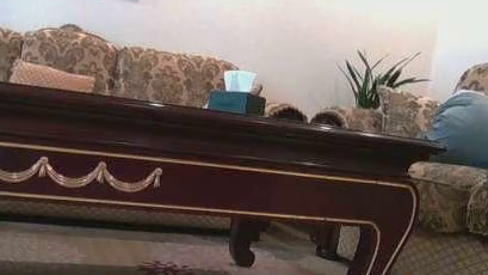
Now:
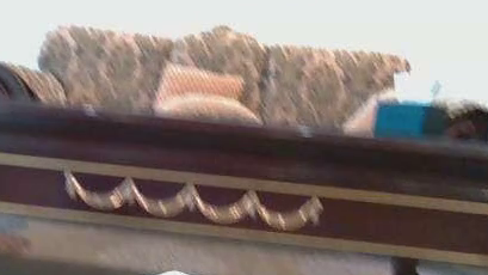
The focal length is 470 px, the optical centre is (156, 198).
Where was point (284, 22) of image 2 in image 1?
[131, 26]
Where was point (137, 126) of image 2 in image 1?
out of view
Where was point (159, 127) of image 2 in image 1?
[11, 94]
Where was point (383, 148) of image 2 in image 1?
[218, 118]
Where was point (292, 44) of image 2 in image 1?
[139, 47]
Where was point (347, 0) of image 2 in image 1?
[187, 11]
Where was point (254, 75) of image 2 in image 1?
[104, 75]
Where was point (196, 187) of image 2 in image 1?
[48, 156]
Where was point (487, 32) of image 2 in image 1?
[298, 50]
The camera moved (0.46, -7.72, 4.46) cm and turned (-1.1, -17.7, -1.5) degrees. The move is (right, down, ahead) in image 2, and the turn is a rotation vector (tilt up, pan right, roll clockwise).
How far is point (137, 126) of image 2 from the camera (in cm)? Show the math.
In image 1: out of view, so can't triangulate
Estimated depth ≈ 80.2 cm
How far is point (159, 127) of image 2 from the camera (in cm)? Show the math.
In image 1: (11, 94)
Lens distortion: small
Without the rotation = (11, 94) rotated by (1.1, 17.7, 1.5) degrees = (163, 87)
Parallax in y = 87 − 127 = -40 px
Pixels from centre = 87 − 198 = -111 px
Depth = (focal length × move down − pixels from centre × move ahead) ÷ parallax = (470 × (-7.72) − (-111) × 4.46) ÷ (-40) = (-3628.4 − (-495.06)) ÷ (-40) = -3133.34 ÷ (-40) = 78.3 cm
